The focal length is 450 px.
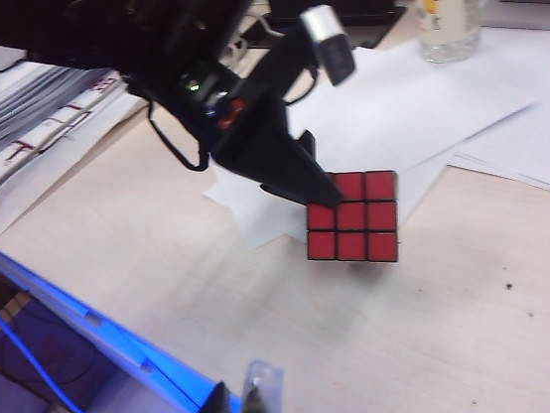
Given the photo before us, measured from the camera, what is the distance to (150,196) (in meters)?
0.514

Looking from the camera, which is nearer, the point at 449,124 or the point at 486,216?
the point at 486,216

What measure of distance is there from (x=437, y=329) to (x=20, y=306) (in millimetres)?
1071

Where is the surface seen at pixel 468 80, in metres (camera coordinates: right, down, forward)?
(0.204, -0.133, 0.480)

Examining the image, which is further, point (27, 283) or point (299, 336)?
point (27, 283)

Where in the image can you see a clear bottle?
(448,17)

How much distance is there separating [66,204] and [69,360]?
0.817 meters

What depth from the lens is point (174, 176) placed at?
0.529 metres

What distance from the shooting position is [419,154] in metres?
0.423

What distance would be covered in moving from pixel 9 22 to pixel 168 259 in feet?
0.758

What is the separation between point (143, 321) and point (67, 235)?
0.610ft

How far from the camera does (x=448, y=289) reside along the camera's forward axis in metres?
0.317

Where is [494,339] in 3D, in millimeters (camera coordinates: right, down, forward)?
(138, 83, 283)

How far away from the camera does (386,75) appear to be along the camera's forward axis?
21.15 inches

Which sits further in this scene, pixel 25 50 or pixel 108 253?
pixel 108 253

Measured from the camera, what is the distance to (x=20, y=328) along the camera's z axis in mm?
1085

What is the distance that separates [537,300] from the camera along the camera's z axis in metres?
0.292

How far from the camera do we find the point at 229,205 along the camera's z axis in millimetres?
458
